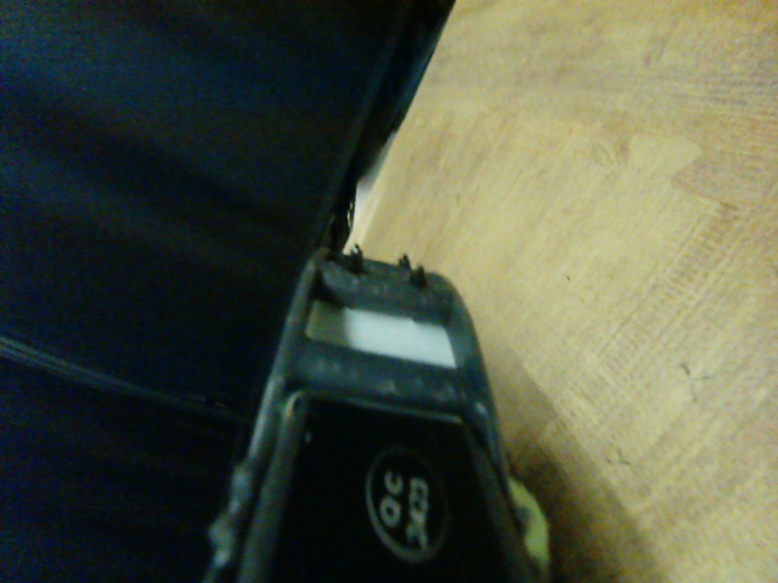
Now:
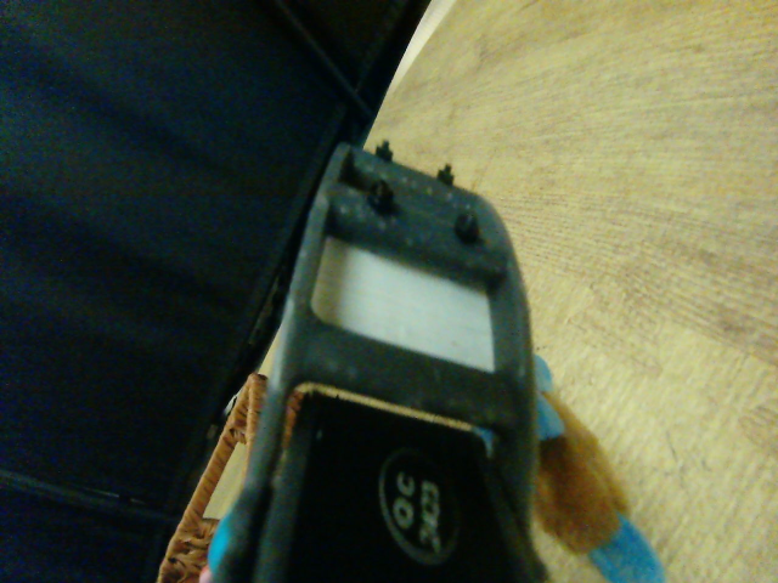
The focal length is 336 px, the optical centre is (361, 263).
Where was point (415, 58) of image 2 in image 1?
out of view
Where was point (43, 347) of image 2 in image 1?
[123, 265]
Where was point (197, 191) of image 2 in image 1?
[257, 99]
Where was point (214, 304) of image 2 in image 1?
[280, 224]
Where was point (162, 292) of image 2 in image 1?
[229, 211]
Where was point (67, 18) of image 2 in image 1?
out of view
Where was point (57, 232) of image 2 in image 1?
[121, 147]
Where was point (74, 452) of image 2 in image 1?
[162, 361]
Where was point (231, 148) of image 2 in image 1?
[290, 47]
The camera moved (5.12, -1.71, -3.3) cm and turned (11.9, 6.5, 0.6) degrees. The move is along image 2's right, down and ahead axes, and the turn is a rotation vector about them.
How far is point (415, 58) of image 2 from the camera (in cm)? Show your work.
Same point in image 1: out of view, so can't triangulate
Estimated depth ≈ 51.6 cm
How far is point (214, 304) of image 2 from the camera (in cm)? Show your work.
Same point in image 1: (280, 224)
Lens distortion: small
With the camera's turn undone = (280, 224) rotated by (-11.9, -6.5, -0.6) degrees = (238, 295)
Parallax in x = 238 - 214 = 24 px
Pixels from centre = 238 - 361 = -123 px
Depth = (focal length × move right - pixels from centre × move ahead) / parallax = (336 × 5.12 - (-123) × (-3.3)) / 24 = (1720.32 - 405.9) / 24 = 1314.42 / 24 = 54.8 cm
